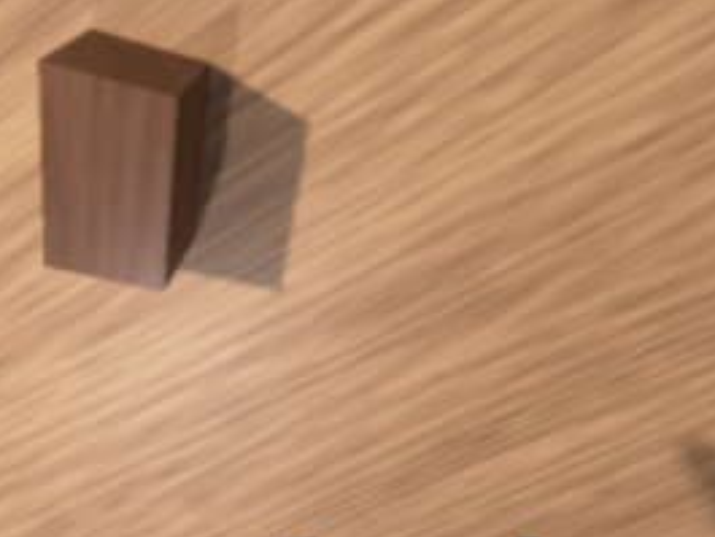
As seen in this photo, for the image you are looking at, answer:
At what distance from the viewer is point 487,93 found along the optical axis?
227 millimetres

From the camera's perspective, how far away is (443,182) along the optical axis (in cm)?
24.0

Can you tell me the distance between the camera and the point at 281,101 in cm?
23.5

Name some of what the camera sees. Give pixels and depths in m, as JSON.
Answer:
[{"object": "block", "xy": [120, 157], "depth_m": 0.212}]

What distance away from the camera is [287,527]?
31.5cm

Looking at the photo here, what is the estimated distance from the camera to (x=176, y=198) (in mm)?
223

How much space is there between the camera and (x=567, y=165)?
23.3 cm

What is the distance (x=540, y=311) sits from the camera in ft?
0.843
